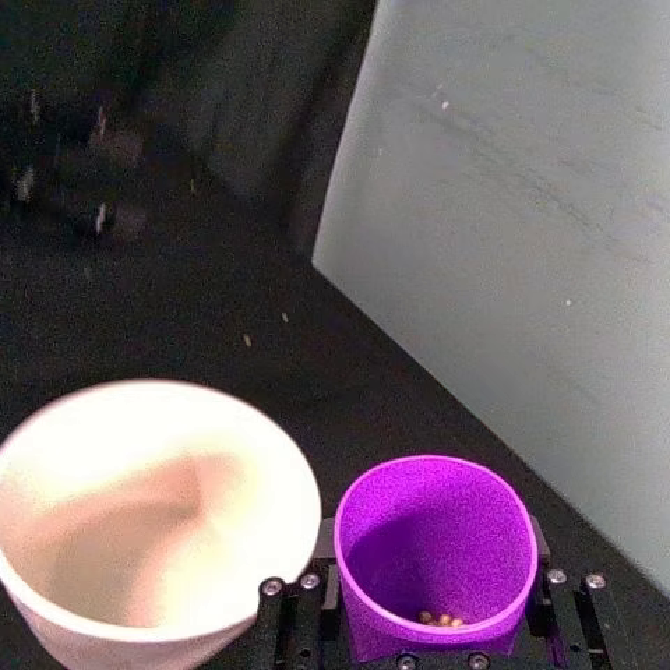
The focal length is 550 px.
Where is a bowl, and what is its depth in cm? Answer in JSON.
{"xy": [78, 626], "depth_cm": 17.7}
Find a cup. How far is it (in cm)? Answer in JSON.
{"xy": [433, 538], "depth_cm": 16.5}
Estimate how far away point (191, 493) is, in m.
0.301
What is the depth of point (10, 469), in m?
0.216
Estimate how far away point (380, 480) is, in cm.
15.5
